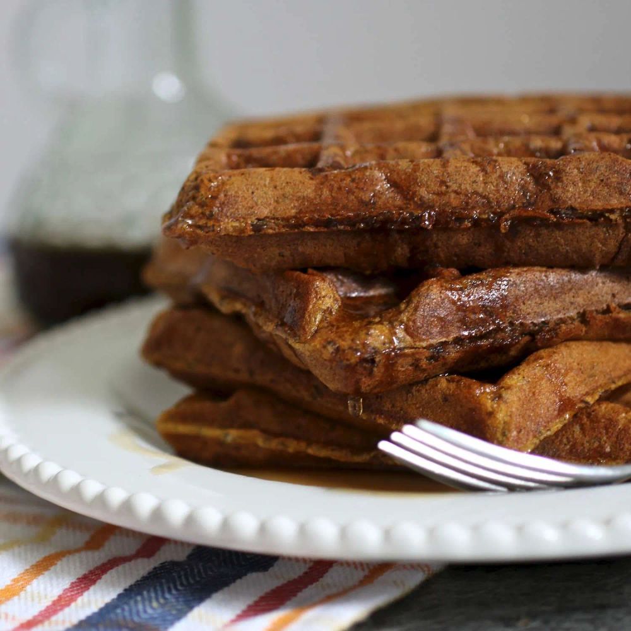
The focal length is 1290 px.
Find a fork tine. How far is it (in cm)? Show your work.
Pixel: (484, 459)
Opposite edges: (401, 430), (565, 486)
Span in the image = √((565 - 401)² + (486 - 430)²) = 173 px
Physical span ≈ 3.7 cm
Distance = focal length × physical span / span in the image = 1290 × 3.7 / 173 = 27.6 cm
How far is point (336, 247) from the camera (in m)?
0.30
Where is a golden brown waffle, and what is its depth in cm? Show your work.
Pixel: (265, 433)
Opposite edges: (159, 420), (390, 460)
Span in the image = √((390 - 159)² + (460 - 420)²) = 234 px
Physical span ≈ 5.7 cm
Distance = focal length × physical span / span in the image = 1290 × 5.7 / 234 = 31.4 cm
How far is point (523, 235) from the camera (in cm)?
29.9
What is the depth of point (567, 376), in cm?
29.3
